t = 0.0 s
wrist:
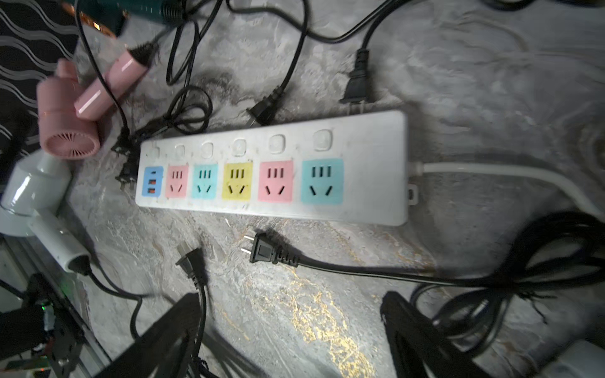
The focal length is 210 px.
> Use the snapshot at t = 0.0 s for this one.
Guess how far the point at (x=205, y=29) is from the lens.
approximately 0.28 m
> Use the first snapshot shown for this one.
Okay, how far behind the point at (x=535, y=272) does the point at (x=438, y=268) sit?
approximately 0.03 m
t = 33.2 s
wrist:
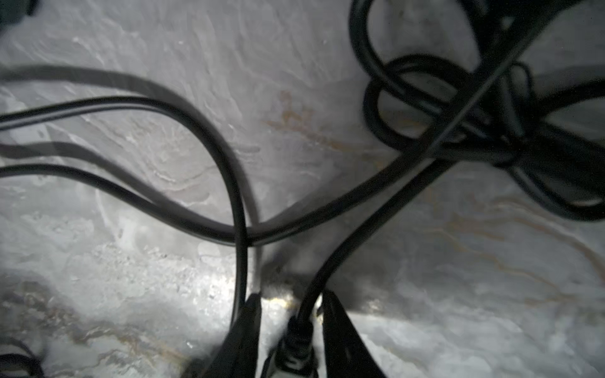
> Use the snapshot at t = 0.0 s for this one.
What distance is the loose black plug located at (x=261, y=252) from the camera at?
approximately 0.20 m
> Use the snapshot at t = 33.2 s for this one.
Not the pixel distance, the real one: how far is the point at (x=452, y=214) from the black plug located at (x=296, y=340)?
approximately 0.08 m
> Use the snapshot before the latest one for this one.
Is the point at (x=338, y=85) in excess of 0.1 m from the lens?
yes
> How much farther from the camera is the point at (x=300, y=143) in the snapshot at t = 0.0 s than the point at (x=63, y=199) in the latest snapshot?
0.07 m
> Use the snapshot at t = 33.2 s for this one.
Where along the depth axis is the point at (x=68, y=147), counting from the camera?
approximately 0.10 m
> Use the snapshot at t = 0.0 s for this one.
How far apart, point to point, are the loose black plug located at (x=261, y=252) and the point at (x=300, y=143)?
approximately 0.10 m
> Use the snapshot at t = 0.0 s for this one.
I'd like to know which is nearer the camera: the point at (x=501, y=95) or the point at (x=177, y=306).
the point at (x=177, y=306)
